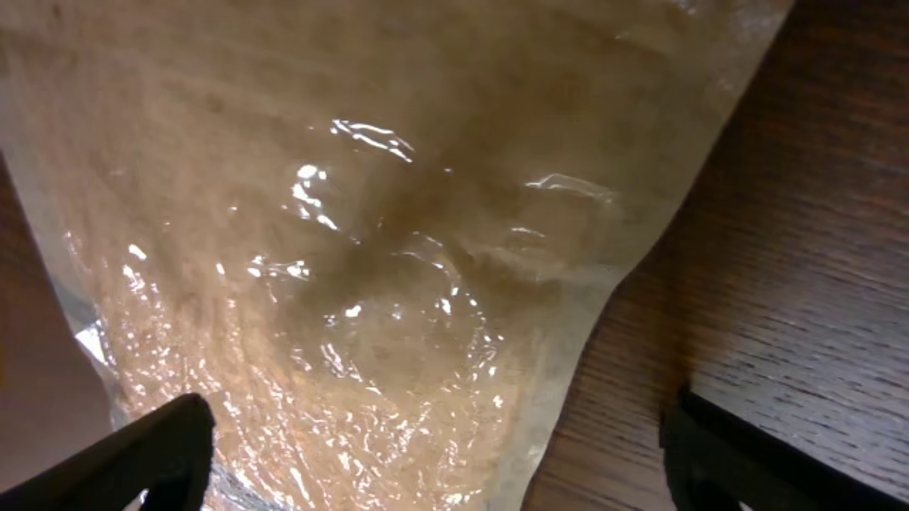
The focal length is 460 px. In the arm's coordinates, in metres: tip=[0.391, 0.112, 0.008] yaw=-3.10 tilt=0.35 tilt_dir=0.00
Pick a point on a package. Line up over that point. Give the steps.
Package: at (351, 186)
Going straight down, the gripper lands at: (467, 386)
Error right in the picture ~ -0.024 m
Error up in the picture ~ 0.045 m
Picture right, in the arm's axes = (cos(yaw), sin(yaw)) = (cos(-3.10), sin(-3.10)) = (-0.999, -0.042)
Picture up, in the arm's axes = (-sin(yaw), cos(yaw)) = (0.042, -0.999)
Move = error right * picture right + error up * picture up = -0.024 * (-0.999, -0.042) + 0.045 * (0.042, -0.999) = (0.026, -0.044) m
Goal = tip + move = (0.391, 0.112) + (0.026, -0.044) = (0.417, 0.068) m
Length of the move = sqrt(0.026**2 + (-0.044)**2) = 0.051 m
Lined up before moving (within 0.02 m)? 0.051 >= 0.02, so no
